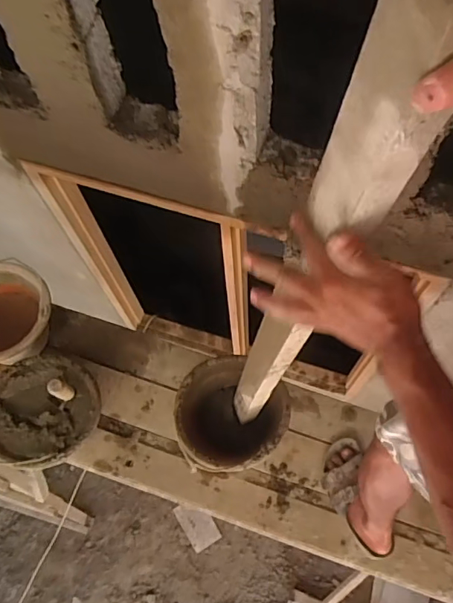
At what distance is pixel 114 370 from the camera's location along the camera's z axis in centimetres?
134.3

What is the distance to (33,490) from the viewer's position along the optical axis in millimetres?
2393

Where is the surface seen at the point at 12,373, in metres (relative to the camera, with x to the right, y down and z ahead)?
(-0.495, 0.170, 1.179)

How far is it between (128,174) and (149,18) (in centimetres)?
35.7

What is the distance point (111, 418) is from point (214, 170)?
66.5 cm

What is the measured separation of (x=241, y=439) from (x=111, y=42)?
876 mm

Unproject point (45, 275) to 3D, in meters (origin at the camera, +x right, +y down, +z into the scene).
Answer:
(-0.805, -0.107, 2.309)

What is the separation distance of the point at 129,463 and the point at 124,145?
749 millimetres

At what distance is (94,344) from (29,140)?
1.778 feet

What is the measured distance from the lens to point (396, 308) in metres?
0.40

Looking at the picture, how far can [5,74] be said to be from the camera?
1.29 m

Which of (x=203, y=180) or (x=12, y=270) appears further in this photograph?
(x=12, y=270)

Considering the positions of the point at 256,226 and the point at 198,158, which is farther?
the point at 256,226

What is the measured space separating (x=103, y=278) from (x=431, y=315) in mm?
1308

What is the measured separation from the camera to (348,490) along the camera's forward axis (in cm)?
107.2

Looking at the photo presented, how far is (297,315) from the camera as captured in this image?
0.47 m

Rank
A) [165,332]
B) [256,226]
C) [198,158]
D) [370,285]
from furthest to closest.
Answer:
[165,332]
[256,226]
[198,158]
[370,285]

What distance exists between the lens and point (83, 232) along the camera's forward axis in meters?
1.85

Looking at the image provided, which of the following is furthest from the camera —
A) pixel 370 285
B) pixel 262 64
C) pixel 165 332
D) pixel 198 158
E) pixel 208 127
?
pixel 165 332

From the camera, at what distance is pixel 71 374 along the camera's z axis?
1166mm

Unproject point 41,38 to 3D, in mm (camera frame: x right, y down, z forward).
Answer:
(-342, -484, 1001)

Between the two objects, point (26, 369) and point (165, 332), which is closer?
point (26, 369)

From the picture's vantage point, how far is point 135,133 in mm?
1169
